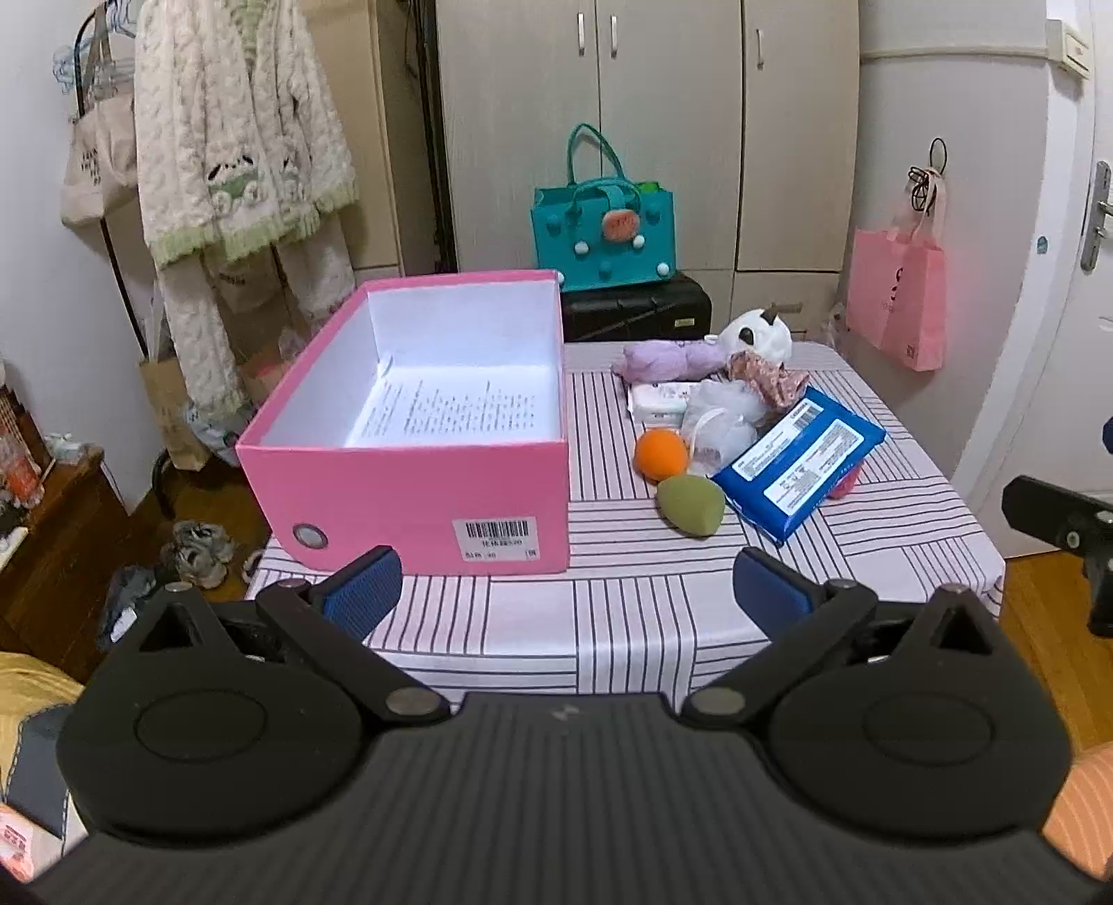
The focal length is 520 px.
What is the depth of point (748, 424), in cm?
41.3
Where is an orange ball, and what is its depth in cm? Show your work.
Position in the image: (661, 454)
Opposite edges: (633, 464), (685, 443)
Apparent size = √((685 − 633)² + (464 − 443)²) = 56 px
Physical size ≈ 4.3 cm
Distance = focal length × physical size / apparent size = 520 × 4.3 / 56 = 39.9 cm
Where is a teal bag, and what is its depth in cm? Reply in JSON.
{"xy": [602, 234], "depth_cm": 100.8}
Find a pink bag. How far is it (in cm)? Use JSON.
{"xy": [901, 300], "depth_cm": 92.3}
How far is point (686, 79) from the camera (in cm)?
96.5
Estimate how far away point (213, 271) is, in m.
1.162
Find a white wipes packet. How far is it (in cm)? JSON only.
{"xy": [658, 401], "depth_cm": 46.4}
